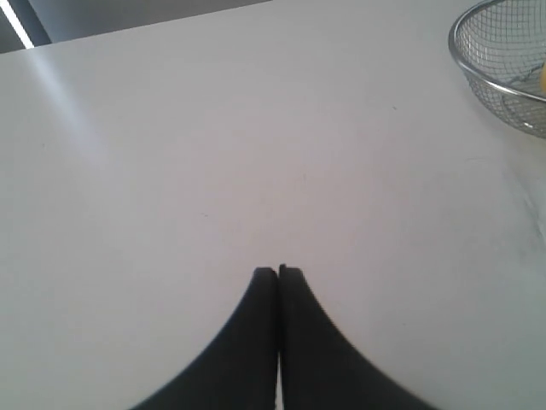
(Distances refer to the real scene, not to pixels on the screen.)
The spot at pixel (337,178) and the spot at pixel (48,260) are 21.9 centimetres apart.
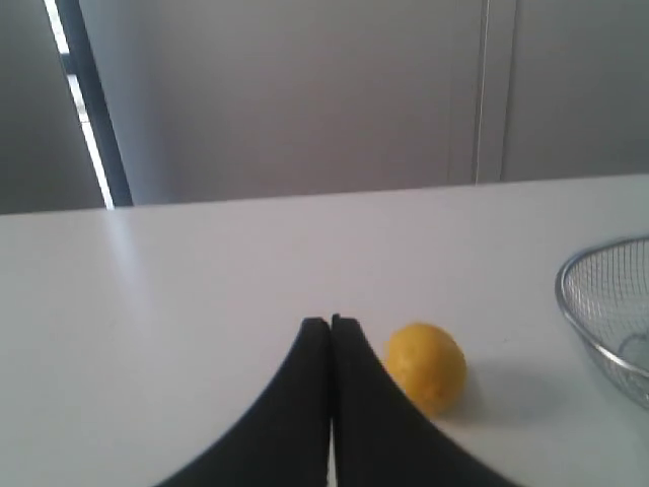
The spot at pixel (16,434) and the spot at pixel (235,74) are 69.7 centimetres apart.
